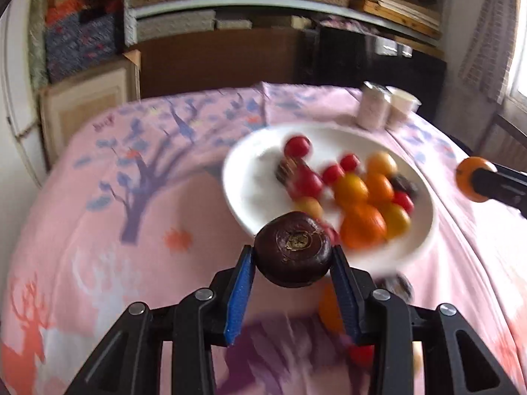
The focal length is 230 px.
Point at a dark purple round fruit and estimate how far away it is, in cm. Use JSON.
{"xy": [294, 253], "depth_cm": 10.8}
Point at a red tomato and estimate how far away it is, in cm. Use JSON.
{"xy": [364, 354], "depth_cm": 13.1}
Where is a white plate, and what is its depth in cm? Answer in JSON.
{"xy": [250, 158], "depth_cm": 28.6}
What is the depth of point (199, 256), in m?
0.201
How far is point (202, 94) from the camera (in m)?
0.477
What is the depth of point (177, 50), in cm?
81.1
